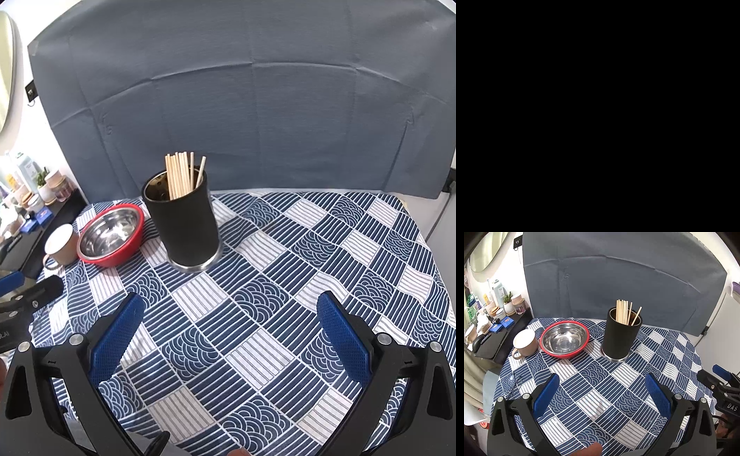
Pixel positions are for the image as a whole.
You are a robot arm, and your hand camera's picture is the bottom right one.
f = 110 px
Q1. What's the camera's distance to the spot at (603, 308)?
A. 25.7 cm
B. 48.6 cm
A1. B

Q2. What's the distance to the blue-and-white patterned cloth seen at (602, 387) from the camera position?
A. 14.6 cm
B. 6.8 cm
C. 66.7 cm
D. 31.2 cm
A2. D

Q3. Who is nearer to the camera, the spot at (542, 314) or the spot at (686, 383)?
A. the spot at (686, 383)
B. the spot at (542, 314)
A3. A

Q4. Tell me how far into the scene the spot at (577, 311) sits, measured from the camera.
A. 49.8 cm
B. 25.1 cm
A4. A

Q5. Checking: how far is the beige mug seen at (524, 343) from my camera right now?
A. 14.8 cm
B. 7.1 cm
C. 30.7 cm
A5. C

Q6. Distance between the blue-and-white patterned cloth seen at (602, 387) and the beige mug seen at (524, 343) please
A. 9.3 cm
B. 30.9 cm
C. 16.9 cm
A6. B

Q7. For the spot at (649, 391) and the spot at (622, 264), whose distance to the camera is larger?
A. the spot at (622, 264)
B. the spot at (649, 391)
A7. A

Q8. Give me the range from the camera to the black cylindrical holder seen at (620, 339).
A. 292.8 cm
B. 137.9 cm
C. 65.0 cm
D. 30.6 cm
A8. D

